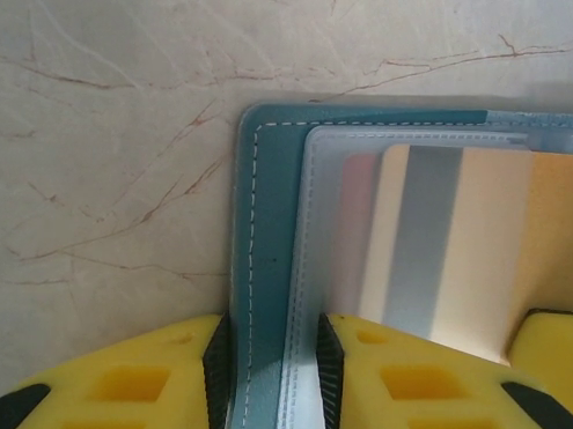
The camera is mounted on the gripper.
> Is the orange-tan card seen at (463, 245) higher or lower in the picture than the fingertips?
The orange-tan card seen at (463, 245) is higher in the picture.
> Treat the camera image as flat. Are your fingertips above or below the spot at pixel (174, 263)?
In the camera image, the fingertips are below the spot at pixel (174, 263).
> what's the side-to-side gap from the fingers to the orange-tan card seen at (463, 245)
About 4.2 centimeters right, I think.
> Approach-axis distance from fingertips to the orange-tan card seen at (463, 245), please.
The orange-tan card seen at (463, 245) is 1.5 centimeters ahead.
